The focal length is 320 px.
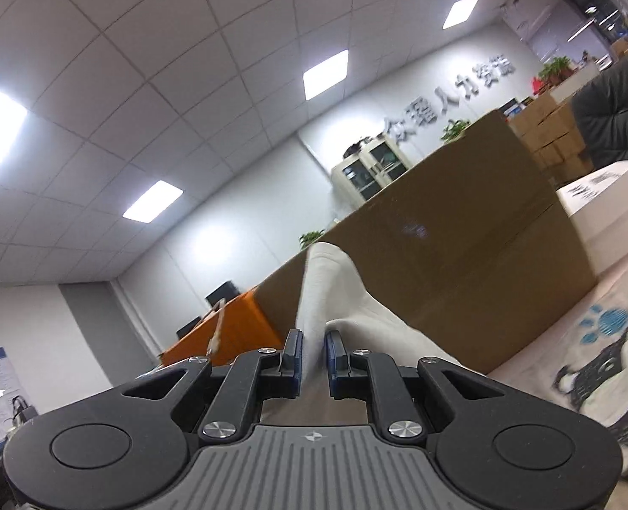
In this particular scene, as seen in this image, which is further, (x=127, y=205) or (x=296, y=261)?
(x=127, y=205)

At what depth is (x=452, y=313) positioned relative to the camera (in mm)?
374

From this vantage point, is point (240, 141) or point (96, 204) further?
point (240, 141)

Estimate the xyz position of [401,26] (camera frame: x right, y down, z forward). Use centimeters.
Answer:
(98.1, -262.5, 281.3)

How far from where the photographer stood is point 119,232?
3.157 m

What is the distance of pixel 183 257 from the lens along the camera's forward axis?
13.351ft

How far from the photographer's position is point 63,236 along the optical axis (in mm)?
2332

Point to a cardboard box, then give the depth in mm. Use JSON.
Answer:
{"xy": [470, 251], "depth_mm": 361}

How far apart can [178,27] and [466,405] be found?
2.157m

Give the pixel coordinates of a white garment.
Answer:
(343, 306)

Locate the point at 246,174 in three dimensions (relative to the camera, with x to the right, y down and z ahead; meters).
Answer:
(-0.892, -1.077, 4.041)

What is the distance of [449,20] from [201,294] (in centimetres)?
507.8

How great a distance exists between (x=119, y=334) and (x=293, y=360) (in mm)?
4327

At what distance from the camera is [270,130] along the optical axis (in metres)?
3.549

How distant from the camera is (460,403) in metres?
0.061

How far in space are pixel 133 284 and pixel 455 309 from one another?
468.0 centimetres

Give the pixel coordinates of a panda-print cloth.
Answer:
(610, 361)

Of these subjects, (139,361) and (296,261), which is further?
(139,361)

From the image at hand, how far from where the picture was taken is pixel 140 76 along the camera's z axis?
1.587 meters

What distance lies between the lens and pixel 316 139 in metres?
3.959
